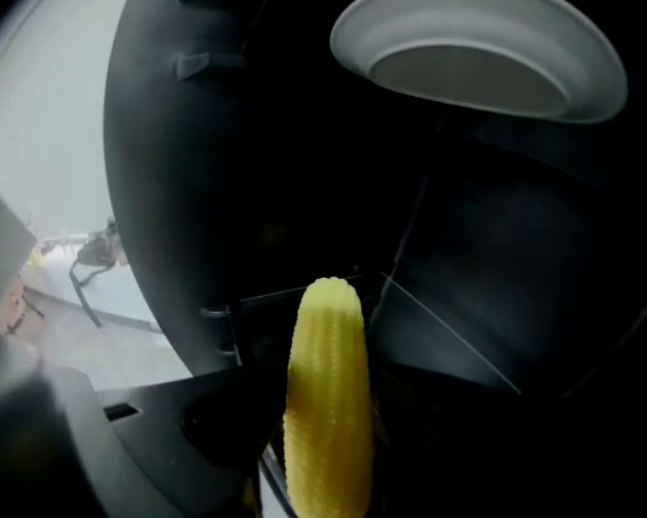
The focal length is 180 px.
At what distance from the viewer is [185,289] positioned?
151 mm

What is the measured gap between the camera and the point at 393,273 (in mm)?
268

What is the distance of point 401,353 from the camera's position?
0.26 metres

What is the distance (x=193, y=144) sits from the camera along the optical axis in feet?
0.34

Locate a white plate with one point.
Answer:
(477, 44)

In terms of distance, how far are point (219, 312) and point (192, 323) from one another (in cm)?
3.8

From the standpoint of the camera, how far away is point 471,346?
16.6 cm

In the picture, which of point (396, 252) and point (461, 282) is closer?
point (461, 282)

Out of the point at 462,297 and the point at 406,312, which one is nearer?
the point at 462,297

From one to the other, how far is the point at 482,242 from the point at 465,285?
54mm

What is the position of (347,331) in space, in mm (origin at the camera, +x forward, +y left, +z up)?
(100, -13, -42)

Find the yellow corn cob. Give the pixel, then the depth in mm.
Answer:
(327, 409), 72 mm

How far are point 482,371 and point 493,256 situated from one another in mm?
140

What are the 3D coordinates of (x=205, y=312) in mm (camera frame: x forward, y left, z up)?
(170, 124, -54)

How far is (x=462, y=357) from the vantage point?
6.87 inches

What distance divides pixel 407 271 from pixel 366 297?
0.254ft

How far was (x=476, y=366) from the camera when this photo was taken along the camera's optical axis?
157 mm

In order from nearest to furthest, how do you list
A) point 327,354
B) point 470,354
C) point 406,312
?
point 327,354
point 470,354
point 406,312

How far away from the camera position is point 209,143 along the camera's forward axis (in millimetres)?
109
